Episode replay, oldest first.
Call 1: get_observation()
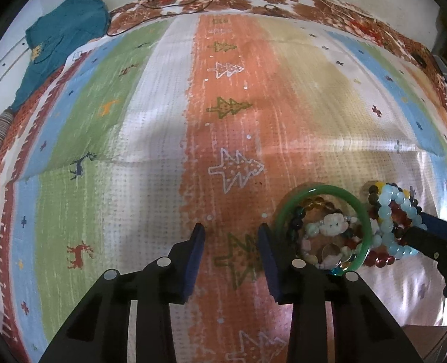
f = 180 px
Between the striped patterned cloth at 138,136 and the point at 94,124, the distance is 7.5cm.
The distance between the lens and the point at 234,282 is 10.4cm.
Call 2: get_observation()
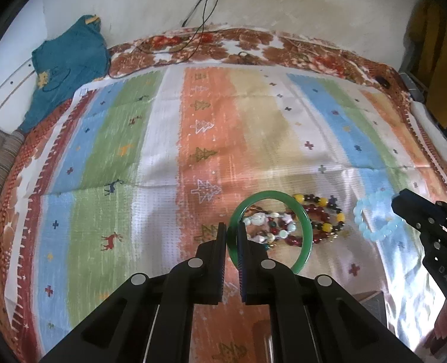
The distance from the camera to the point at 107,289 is 16.5cm.
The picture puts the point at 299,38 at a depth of 60.4cm.
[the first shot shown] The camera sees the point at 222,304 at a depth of 9.7cm.
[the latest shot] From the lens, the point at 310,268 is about 19.7cm away.
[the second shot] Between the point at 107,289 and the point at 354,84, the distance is 95.2cm.
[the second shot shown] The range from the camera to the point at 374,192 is 25.4cm.
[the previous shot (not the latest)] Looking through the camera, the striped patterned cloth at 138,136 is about 14.9cm away.
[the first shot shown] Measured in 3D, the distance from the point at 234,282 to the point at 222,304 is 1.7cm.
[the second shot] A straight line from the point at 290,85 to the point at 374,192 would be 36.0cm long.
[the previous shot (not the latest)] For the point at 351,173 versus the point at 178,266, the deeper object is the point at 351,173.
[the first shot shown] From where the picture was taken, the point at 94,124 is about 16.1cm away.
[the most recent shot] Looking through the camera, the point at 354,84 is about 53.3cm away.
